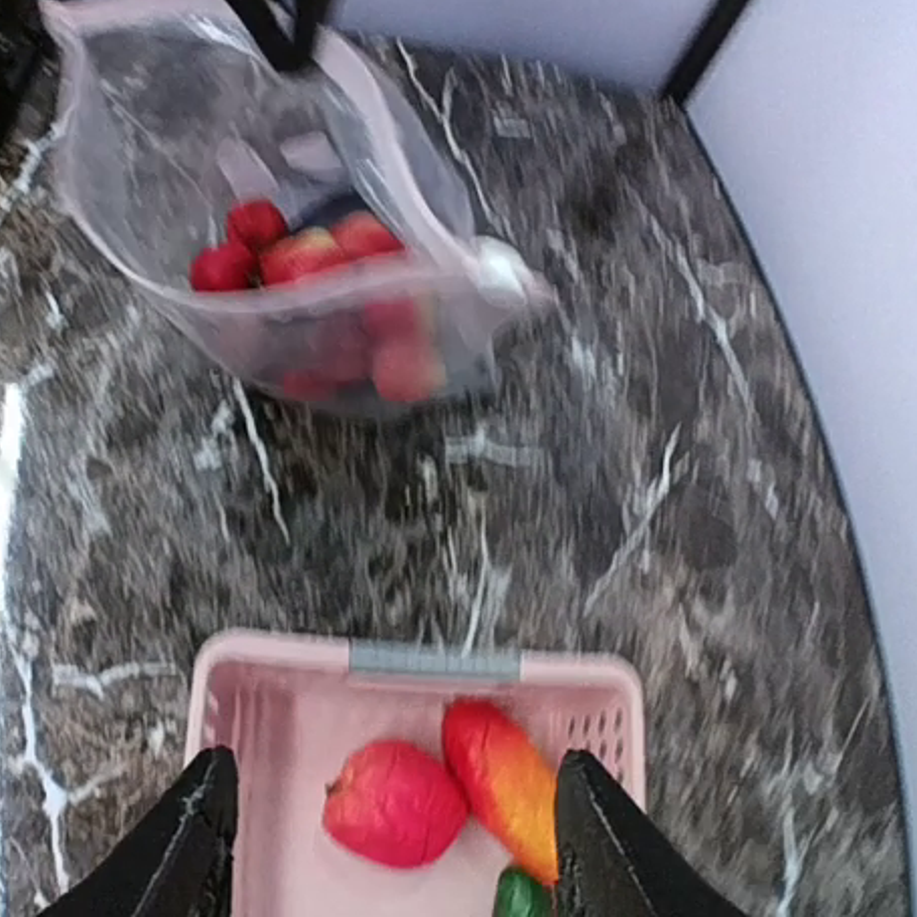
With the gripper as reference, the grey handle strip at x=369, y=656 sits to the left.
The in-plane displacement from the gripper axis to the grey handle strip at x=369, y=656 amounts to 1.2 cm left and 12.4 cm down.
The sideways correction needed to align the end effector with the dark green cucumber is 6.2 cm right.
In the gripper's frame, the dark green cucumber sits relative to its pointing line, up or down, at 25.8 cm down.
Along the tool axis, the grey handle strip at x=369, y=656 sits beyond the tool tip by 15.8 cm.
